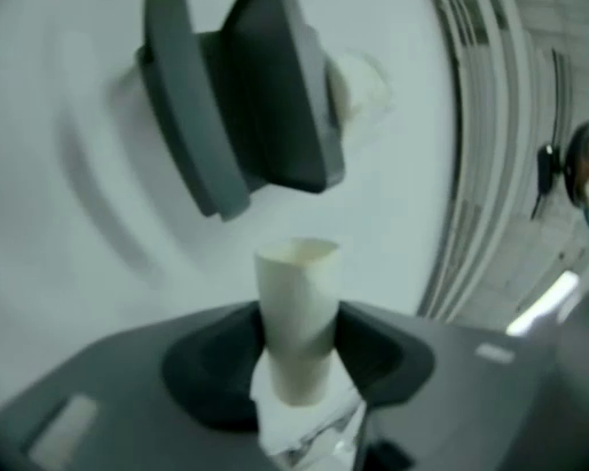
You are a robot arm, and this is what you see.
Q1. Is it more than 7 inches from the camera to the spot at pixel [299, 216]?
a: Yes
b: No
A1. a: Yes

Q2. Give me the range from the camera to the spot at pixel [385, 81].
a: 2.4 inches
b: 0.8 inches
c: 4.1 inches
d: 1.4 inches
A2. c: 4.1 inches

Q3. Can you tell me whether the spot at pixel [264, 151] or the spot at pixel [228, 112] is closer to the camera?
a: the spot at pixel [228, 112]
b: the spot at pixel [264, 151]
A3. a: the spot at pixel [228, 112]

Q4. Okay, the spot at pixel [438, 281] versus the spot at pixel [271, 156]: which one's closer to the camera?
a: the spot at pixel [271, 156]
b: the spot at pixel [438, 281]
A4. a: the spot at pixel [271, 156]

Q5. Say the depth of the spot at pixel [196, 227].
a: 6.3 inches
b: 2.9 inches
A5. a: 6.3 inches

